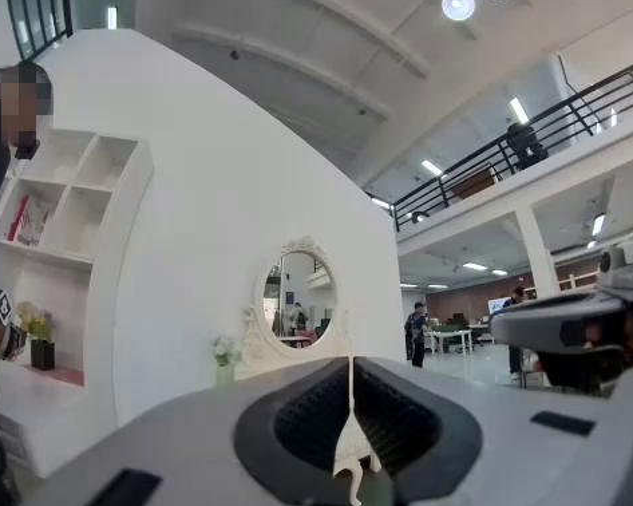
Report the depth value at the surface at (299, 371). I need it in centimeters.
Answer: 8.5 cm.
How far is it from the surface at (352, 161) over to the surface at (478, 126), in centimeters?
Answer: 395.2 cm.
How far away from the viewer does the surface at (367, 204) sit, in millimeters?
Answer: 1754 mm.
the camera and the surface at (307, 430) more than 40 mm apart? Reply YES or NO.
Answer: YES.
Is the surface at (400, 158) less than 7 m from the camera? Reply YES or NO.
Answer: YES.
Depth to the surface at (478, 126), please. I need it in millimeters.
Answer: 3600 mm.
